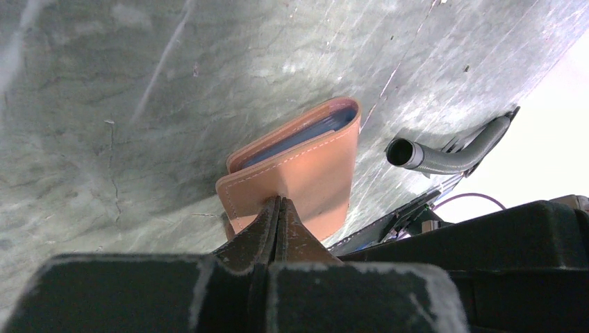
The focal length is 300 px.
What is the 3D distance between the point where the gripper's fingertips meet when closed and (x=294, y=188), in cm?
1.0

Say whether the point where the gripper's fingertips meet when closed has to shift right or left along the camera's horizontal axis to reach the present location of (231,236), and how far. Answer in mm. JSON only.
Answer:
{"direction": "left", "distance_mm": 30}

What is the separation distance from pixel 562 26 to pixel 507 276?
1.516 ft

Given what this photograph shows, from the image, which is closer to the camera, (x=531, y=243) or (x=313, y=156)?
(x=531, y=243)

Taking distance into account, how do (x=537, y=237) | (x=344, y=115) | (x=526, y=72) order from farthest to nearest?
(x=526, y=72) → (x=344, y=115) → (x=537, y=237)

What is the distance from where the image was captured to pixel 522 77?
1.430 ft

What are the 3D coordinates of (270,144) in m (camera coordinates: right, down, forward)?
(-0.011, -0.011, 0.138)

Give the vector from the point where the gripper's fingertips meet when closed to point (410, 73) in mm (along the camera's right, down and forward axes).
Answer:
(81, -78, 43)

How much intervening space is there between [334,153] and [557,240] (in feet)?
0.296

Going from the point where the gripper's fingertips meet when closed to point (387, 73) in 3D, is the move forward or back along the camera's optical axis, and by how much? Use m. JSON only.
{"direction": "forward", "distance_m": 0.023}

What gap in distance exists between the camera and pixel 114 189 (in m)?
0.103

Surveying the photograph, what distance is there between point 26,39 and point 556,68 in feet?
2.703

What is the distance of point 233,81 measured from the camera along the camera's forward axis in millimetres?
106

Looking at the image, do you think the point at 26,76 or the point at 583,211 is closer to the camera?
the point at 26,76

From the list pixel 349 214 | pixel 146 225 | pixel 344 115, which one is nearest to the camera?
pixel 146 225

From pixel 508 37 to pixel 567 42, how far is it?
0.341 metres

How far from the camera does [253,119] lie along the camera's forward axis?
126mm

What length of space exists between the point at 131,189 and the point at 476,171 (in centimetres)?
81.5

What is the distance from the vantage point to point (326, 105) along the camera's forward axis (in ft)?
0.484

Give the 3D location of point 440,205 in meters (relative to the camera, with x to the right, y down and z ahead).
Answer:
(0.390, 0.098, 0.796)

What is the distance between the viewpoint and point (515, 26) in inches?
10.36

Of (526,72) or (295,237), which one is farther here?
(526,72)

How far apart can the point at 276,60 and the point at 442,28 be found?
12.4cm

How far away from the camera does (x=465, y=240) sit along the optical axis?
11.0 centimetres

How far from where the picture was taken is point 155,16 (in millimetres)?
77

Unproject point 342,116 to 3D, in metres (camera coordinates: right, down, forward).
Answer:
(0.024, -0.026, 0.151)

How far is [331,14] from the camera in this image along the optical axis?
4.52 inches
